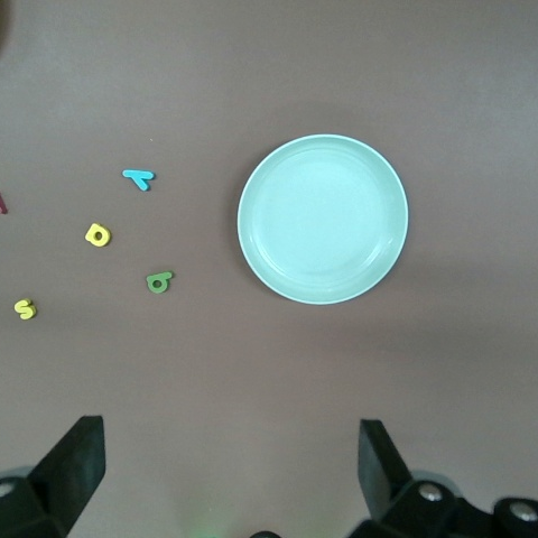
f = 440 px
The fingertips would draw even with the blue plate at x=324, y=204 after a forward move of 37.0 cm.
Measured sideways from the fingers, the position of the blue plate is 8.7 cm to the right.
